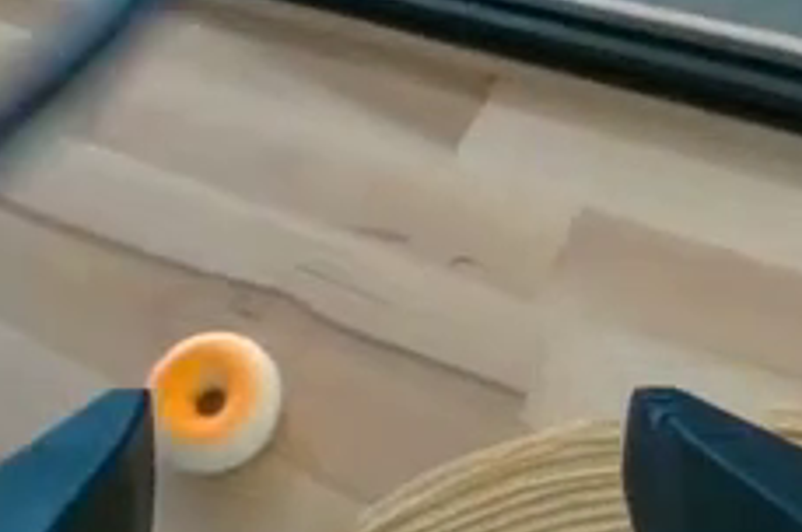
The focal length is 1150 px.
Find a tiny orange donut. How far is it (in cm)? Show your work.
Position in the image: (215, 379)
Edge pixels: (207, 333), (227, 471)
Apparent size = √((227 − 207)² + (471 − 333)²) = 139 px
Physical size ≈ 4.8 cm
Depth = focal length × physical size / apparent size = 1150 × 4.8 / 139 = 39.7 cm
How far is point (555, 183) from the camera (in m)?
0.412
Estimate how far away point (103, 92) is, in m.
0.503
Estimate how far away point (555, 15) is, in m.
0.438
